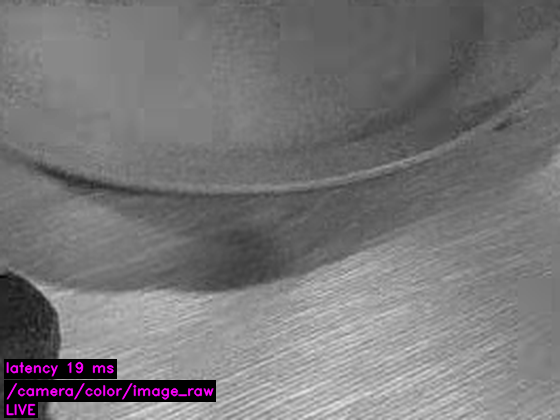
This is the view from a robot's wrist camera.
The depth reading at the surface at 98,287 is 24.1 cm.
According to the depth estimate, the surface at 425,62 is 29.1 cm from the camera.
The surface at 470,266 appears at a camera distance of 25.1 cm.
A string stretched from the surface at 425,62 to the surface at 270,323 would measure 11.1 cm.
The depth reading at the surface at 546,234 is 26.0 cm.
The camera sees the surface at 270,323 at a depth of 23.5 cm.
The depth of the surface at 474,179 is 27.4 cm.
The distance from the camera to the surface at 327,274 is 24.7 cm.
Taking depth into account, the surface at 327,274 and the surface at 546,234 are 6.9 cm apart.
